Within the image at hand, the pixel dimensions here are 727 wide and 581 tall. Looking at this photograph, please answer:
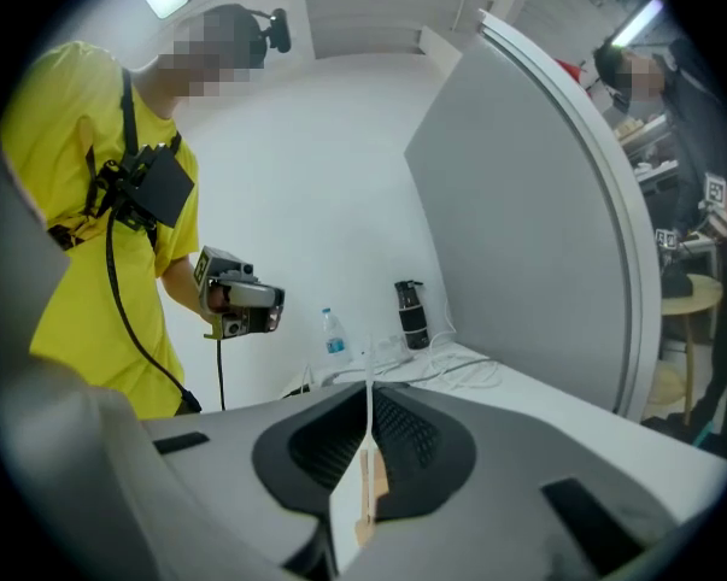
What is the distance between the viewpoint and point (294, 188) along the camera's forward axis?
701mm

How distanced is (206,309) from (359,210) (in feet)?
2.051

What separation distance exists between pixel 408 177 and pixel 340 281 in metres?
0.542

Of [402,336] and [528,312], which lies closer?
[528,312]

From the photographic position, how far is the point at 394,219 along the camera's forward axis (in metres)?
0.702

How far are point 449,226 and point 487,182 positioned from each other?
18.1 centimetres

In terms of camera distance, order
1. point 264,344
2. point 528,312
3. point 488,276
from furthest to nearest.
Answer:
point 264,344
point 488,276
point 528,312

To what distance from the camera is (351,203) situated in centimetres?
70.2

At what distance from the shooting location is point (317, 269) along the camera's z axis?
68.5 centimetres

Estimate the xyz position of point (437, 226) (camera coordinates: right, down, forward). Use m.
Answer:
(0.243, -0.216, 0.561)

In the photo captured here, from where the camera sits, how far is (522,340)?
0.333 m

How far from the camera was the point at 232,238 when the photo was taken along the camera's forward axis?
2.247ft

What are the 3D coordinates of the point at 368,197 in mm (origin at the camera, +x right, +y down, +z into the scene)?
(18, -386, 705)

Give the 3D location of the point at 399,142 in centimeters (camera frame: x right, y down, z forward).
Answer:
(16.7, -70.9, 72.6)

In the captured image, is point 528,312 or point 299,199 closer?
point 528,312

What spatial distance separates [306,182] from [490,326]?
858 millimetres

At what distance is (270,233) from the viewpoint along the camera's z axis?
0.689 metres

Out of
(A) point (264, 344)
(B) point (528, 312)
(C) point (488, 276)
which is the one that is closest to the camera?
(B) point (528, 312)

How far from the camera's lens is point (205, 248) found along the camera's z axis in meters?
0.257

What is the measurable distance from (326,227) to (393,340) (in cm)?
51.5

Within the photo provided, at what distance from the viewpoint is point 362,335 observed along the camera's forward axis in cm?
67.8

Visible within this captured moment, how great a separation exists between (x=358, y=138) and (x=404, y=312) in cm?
82.8
